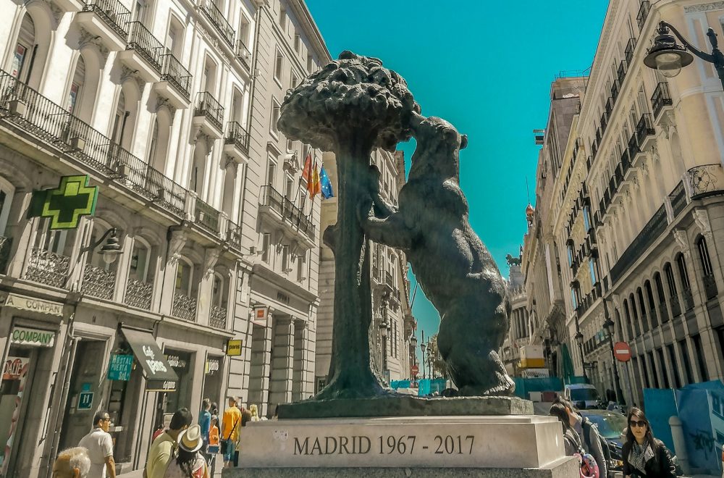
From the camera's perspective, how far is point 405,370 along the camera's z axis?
54.3 metres

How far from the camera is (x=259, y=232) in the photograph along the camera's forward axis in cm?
2369

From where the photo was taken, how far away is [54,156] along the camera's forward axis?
12609 mm

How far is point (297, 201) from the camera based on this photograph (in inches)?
1134

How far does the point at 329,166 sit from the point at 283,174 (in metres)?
8.95

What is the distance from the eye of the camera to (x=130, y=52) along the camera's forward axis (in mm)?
15695

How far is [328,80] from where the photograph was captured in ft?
15.0

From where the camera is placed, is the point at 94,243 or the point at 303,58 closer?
the point at 94,243

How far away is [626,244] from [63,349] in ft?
102

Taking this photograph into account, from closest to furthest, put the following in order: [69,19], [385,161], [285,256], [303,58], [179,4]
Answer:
[69,19] < [179,4] < [285,256] < [303,58] < [385,161]

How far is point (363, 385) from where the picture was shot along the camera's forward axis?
4062mm

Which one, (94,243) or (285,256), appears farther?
(285,256)

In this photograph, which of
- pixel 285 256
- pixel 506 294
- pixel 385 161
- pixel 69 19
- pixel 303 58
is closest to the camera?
pixel 506 294

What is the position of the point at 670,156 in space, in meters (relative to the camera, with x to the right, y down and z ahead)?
(14.09, -3.76, 22.91)

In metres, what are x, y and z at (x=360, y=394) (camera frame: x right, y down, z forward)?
(-0.01, 1.23, 3.97)

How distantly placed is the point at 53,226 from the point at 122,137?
494cm

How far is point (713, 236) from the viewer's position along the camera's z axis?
1880 cm

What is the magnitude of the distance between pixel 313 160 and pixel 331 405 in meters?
27.1

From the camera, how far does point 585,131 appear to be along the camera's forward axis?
1634 inches

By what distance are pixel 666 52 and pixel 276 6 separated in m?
22.6

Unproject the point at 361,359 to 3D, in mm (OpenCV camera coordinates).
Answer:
(-3, 1004, 4168)

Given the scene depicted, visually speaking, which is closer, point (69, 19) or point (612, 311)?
point (69, 19)

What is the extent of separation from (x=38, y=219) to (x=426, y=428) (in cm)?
1283
